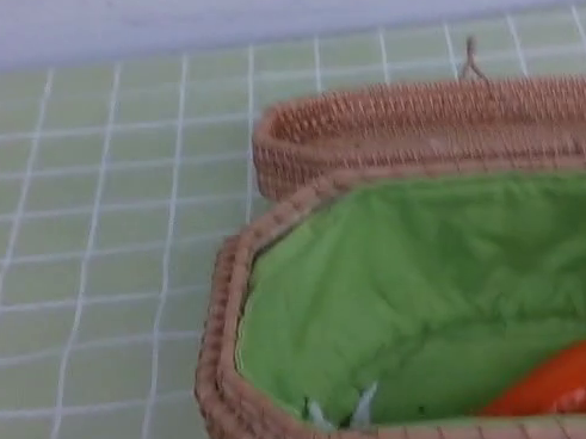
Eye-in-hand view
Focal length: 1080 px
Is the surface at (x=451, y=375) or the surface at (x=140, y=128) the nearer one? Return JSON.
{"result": "surface at (x=451, y=375)"}

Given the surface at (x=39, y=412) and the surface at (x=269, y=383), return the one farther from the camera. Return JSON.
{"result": "surface at (x=39, y=412)"}

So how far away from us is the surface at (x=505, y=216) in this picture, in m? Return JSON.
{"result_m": 0.489}

